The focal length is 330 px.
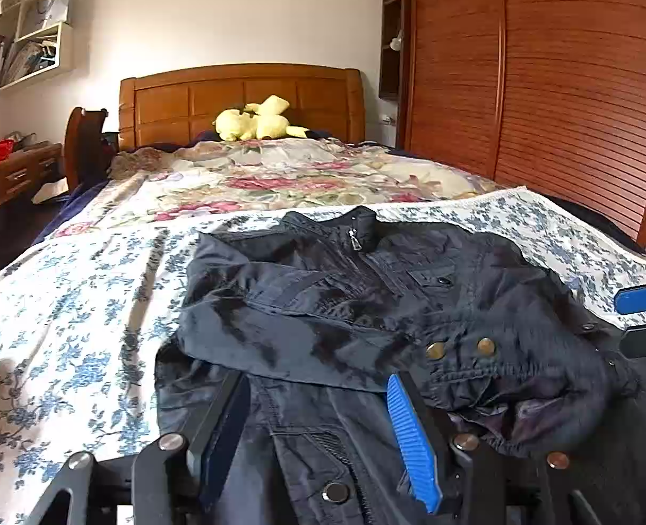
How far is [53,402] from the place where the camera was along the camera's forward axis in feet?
0.662

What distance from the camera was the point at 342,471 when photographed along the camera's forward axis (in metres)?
0.164

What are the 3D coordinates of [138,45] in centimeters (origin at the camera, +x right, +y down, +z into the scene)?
(-105.0, -129.3, 134.9)

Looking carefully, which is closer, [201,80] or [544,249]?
[544,249]

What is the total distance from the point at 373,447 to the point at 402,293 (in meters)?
0.241

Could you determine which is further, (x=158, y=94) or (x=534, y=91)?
(x=158, y=94)

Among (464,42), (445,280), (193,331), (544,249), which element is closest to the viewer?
(193,331)

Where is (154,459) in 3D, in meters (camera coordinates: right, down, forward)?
(-0.039, 0.044, 0.057)

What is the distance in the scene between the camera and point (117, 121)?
1486 millimetres

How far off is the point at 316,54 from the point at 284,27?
27.5 cm

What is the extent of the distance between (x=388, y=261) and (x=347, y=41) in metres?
1.941

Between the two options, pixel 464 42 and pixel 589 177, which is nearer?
pixel 589 177

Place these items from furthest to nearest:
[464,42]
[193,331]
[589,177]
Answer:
[464,42] → [589,177] → [193,331]

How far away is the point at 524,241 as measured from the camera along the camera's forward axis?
1.934ft

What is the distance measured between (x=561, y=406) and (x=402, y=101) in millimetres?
1768

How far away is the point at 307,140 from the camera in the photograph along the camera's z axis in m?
1.580

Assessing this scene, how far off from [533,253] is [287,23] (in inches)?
74.85

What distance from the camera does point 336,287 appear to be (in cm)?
37.1

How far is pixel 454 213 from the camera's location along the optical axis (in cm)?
71.3

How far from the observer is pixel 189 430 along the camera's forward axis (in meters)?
0.071

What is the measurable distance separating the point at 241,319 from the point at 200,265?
0.349 ft

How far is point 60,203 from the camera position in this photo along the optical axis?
1.019m

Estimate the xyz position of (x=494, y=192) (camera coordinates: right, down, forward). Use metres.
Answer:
(0.477, -0.206, 0.810)
